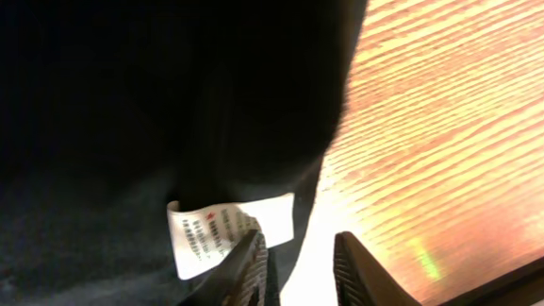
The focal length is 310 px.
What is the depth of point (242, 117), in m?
0.101
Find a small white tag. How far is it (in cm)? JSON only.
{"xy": [208, 229], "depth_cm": 11.7}
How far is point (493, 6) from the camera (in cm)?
11.0
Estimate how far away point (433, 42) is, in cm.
11.1
